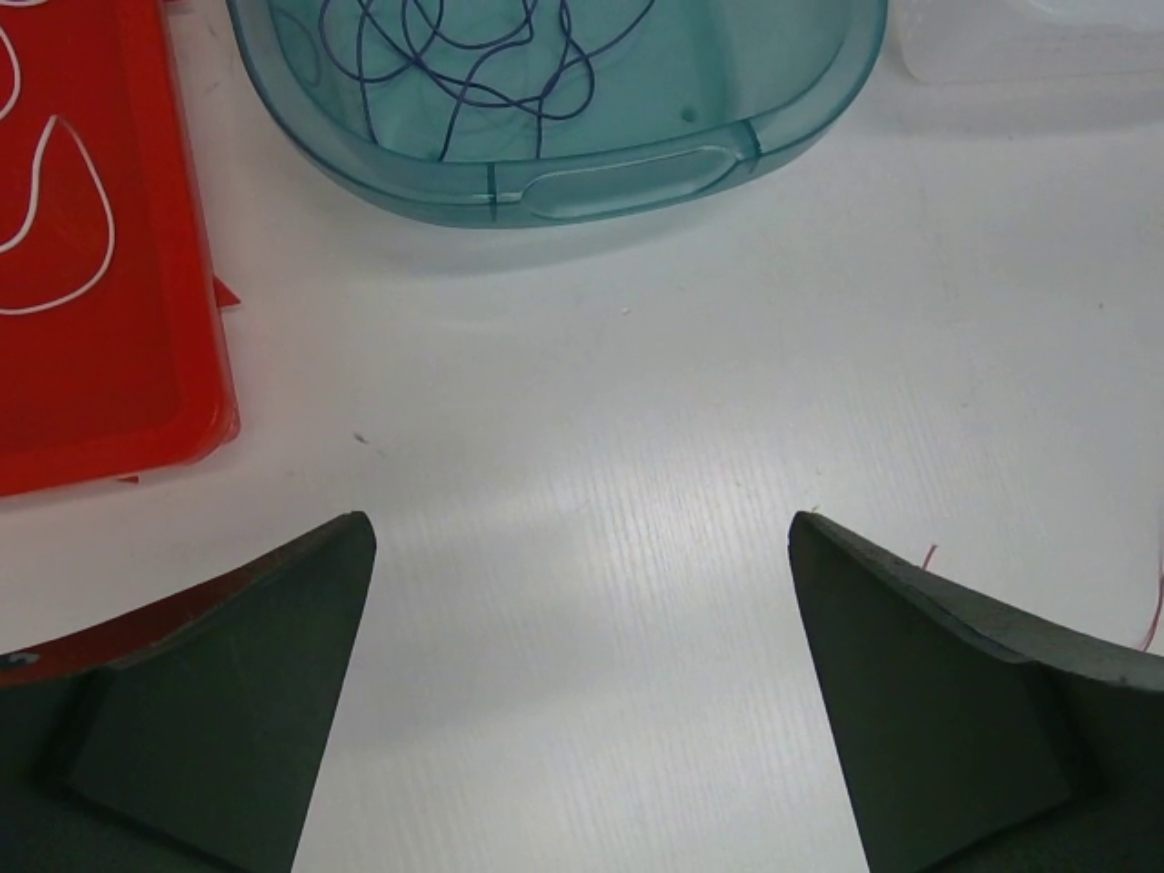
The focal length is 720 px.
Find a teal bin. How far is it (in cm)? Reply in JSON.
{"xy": [713, 91], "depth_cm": 35.9}
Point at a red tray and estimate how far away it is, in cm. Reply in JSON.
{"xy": [115, 382], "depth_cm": 30.0}
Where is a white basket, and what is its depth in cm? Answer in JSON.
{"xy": [955, 40], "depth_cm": 32.6}
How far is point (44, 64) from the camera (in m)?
0.311
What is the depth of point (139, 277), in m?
0.306
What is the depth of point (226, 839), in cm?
9.1
